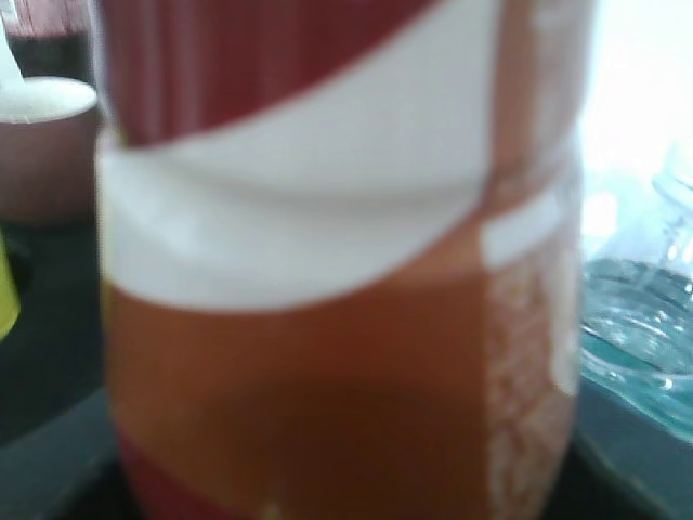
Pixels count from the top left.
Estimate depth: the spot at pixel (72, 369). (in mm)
248 mm.
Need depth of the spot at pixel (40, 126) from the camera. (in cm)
Depth: 32.3 cm.
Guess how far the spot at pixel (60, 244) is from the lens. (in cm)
32.9 cm.
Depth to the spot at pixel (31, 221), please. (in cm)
The camera is 34.7 cm from the spot at pixel (31, 221).
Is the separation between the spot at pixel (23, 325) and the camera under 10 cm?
No.
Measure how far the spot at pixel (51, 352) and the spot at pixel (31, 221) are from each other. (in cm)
I'd say 12.8 cm.
